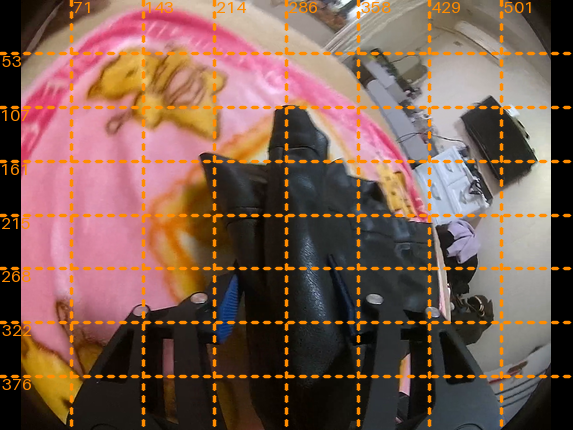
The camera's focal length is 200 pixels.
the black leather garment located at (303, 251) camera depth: 3.8 inches.
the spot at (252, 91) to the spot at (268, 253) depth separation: 7.5 inches.
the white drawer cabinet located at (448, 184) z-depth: 46.1 inches.
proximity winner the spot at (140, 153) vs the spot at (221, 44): The spot at (140, 153).
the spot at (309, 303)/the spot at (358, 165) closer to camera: The spot at (309, 303).
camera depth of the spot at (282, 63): 17.0 inches.
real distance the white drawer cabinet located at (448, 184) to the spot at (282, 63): 57.2 inches.
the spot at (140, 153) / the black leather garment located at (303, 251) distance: 6.3 inches.
